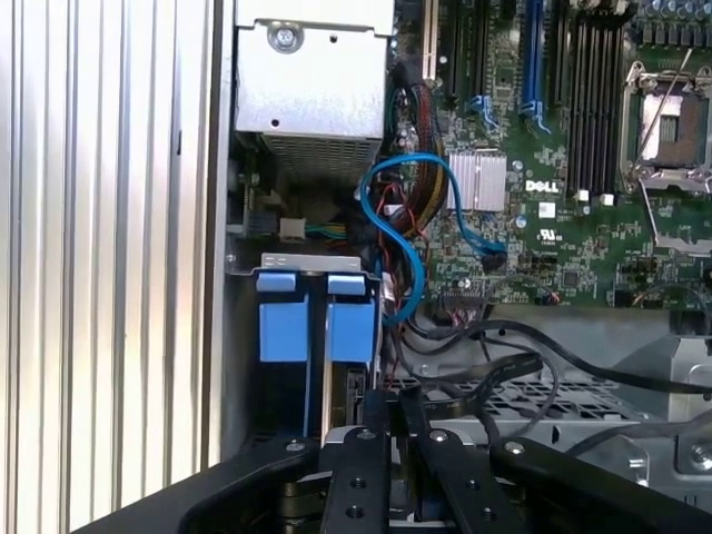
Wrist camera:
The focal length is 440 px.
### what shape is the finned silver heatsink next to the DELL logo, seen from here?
It's roughly square.

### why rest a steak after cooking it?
Resting helps the meat hold on to its juices when you cut it.

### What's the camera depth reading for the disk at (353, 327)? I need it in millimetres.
197 mm

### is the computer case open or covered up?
It's open, with the insides exposed.

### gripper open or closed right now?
Closed or nearly closed.

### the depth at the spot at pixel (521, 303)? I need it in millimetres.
344 mm

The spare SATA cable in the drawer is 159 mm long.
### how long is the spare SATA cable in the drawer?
The spare SATA cable is 159 mm long.

